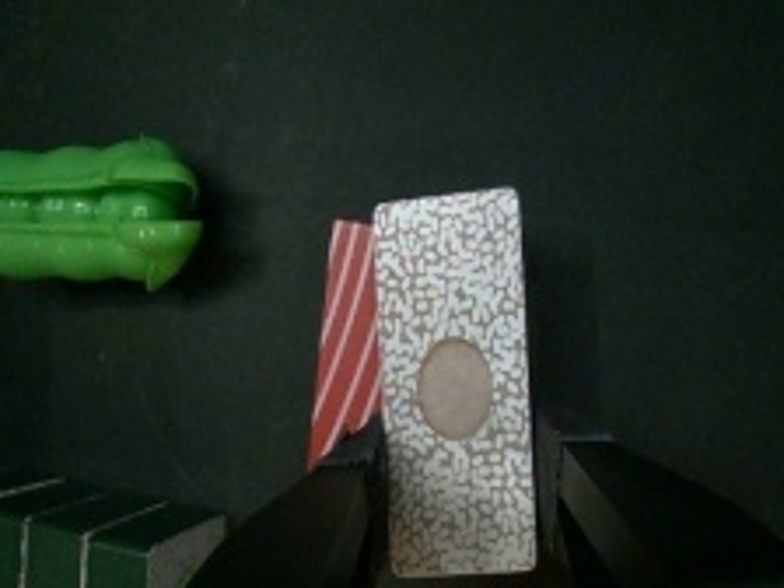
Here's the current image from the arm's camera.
1. Would cropping away the left half of the photo leave the green pea pod in it?
a. yes
b. no
b.
2. Does nudging the green pea pod on its right side, as the camera sees it, move it farther or closer, relative to the rice?
a. closer
b. farther
b.
